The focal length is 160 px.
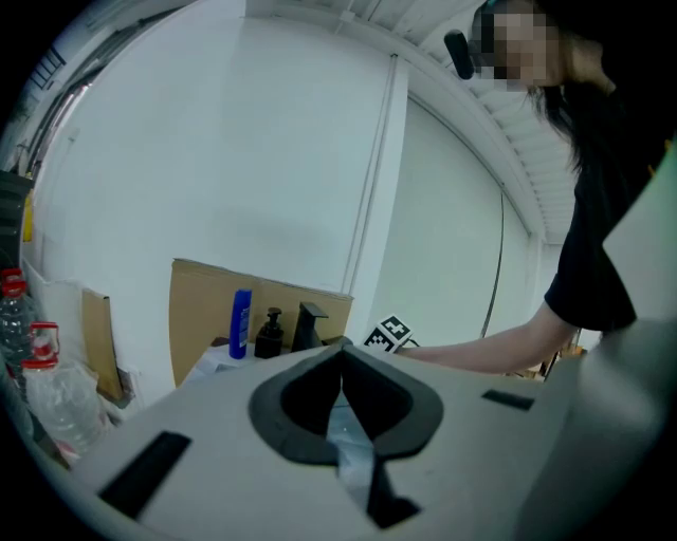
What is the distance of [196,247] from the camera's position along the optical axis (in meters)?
0.400

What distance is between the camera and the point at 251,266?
463 millimetres

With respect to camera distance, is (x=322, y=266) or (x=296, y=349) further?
(x=322, y=266)

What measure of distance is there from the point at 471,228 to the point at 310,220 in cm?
133.8

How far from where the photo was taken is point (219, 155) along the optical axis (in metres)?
0.394

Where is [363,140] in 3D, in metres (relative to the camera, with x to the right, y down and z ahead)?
(0.099, -0.539, 0.555)

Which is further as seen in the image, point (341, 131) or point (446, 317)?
point (446, 317)

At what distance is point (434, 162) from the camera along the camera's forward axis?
0.914 meters

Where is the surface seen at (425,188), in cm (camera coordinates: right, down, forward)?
(55.2, -51.7, 88.9)

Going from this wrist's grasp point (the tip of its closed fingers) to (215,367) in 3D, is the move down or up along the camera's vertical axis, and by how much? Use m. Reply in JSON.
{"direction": "down", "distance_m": 0.171}

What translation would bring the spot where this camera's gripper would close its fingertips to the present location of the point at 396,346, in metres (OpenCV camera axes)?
(0.098, 0.092, 0.164)

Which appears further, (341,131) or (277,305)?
(341,131)

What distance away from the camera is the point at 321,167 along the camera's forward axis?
511 mm

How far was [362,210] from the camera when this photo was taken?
0.562 metres

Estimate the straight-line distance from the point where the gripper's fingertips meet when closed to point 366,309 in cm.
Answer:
47.7

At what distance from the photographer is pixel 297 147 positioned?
47.8 cm

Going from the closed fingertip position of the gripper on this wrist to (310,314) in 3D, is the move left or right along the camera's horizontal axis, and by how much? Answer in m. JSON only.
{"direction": "left", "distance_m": 0.077}

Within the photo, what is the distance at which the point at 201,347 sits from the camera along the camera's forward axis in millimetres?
385

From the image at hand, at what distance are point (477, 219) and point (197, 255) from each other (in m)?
1.869

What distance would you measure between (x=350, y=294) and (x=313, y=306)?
17.9 centimetres

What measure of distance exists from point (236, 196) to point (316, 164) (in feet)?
0.965

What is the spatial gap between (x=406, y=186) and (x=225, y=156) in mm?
892

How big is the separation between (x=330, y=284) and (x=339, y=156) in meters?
0.480

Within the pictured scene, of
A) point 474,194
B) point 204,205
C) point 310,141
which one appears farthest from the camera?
point 474,194

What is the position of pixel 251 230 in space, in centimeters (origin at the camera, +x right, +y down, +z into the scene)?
(-27.7, -12.0, 45.6)

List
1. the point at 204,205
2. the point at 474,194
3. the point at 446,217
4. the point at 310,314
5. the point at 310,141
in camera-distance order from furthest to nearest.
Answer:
the point at 474,194, the point at 446,217, the point at 310,141, the point at 204,205, the point at 310,314

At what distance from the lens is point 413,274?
2.917 ft
